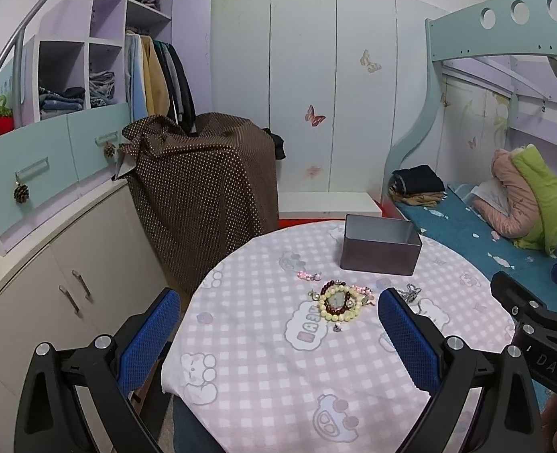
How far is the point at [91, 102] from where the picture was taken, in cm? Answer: 64.1
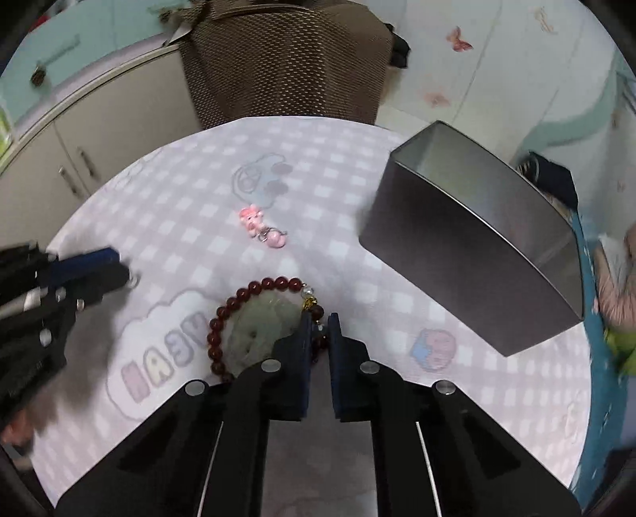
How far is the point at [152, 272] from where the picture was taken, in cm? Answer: 13.5
